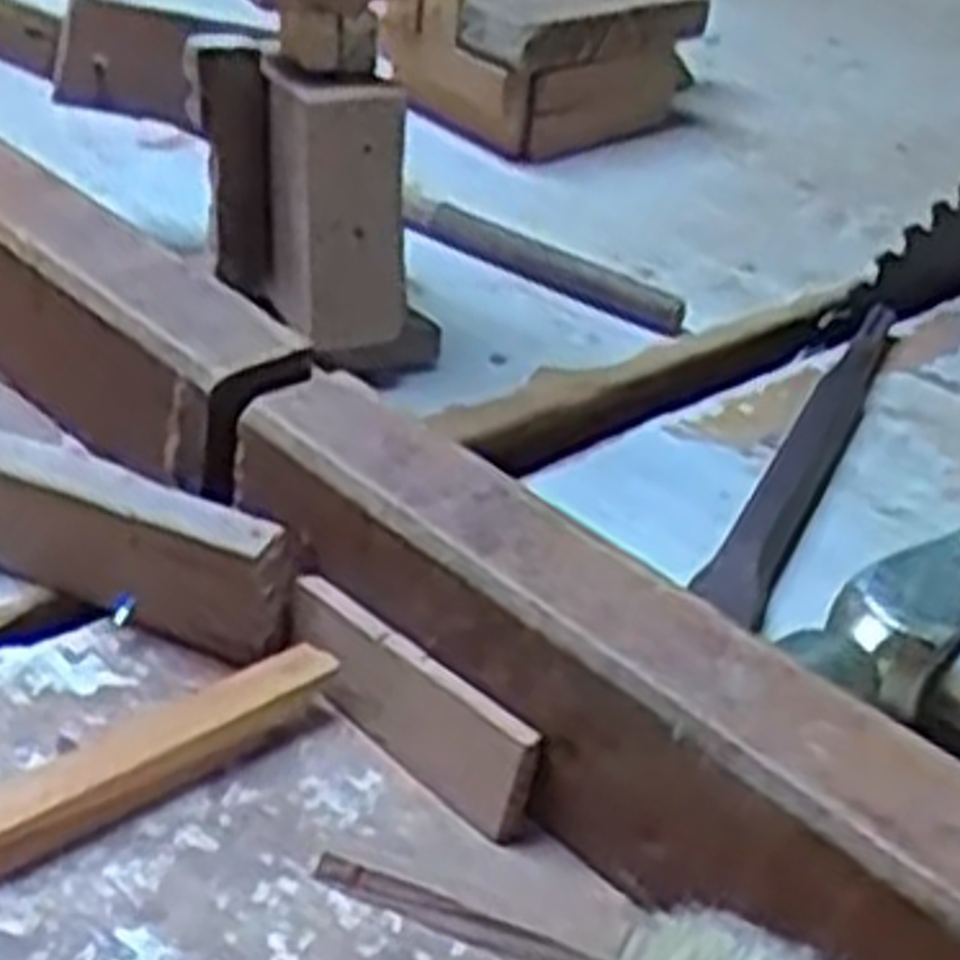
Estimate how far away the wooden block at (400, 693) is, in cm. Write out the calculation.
Endpoints: (291, 625), (528, 797)
Real size ~ 6.1 cm
Size in pixels = sqrt((528 - 291)**2 + (797 - 625)**2) = 293 px
Focal length ~ 1670 px
Depth = focal length * real size / size in pixels = 1670 * 6.1 / 293 = 34.8 cm
